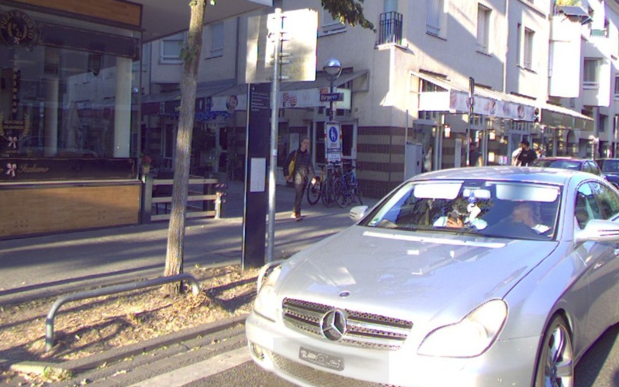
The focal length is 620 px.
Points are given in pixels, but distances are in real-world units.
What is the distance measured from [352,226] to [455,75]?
16744mm

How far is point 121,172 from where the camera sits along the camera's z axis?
394 inches

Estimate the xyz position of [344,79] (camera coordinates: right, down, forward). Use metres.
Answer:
(0.95, -3.09, 17.43)

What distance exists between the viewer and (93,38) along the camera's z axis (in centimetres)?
933

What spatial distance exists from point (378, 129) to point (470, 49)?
580cm

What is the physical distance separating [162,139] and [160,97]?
10.5ft

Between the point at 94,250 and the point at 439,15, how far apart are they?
15.2 m

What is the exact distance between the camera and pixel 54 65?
37.1 ft

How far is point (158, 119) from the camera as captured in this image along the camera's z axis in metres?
29.3

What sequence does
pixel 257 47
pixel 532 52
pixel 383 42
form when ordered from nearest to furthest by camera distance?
pixel 257 47
pixel 383 42
pixel 532 52

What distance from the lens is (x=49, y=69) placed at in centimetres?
1132

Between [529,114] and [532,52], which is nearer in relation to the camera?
[529,114]

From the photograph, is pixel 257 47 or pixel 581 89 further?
pixel 581 89

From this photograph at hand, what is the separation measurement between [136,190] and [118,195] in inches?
14.8

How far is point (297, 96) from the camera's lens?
18.7 m

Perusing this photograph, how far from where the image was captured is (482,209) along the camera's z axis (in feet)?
18.8

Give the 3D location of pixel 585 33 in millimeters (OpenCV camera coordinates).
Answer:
(14202, -8061, 33466)

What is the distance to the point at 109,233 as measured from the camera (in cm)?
927

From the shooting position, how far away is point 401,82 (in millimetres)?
17764

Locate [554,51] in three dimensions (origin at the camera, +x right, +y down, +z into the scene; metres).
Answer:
(11.10, -6.31, 29.46)

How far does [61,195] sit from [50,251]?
4.97 feet

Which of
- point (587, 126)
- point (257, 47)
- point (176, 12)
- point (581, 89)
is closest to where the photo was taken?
point (257, 47)

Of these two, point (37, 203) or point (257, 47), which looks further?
point (37, 203)
